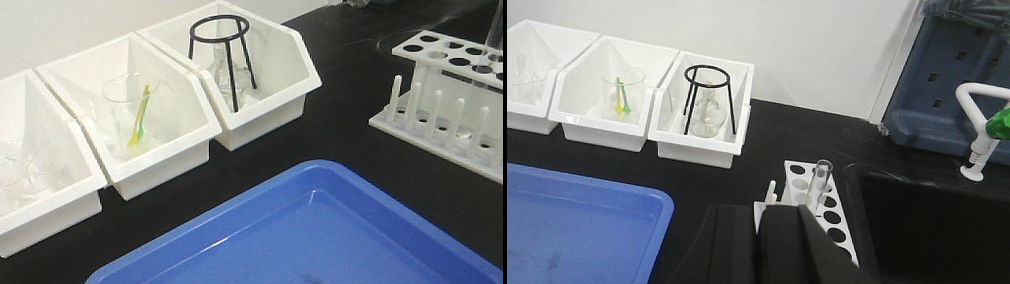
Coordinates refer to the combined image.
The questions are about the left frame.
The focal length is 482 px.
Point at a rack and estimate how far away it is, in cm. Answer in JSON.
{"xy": [459, 92], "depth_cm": 57.0}
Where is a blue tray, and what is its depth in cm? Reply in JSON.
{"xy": [331, 279], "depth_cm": 48.3}
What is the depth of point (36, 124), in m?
0.67
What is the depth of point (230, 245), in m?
0.53
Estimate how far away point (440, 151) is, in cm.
59.6
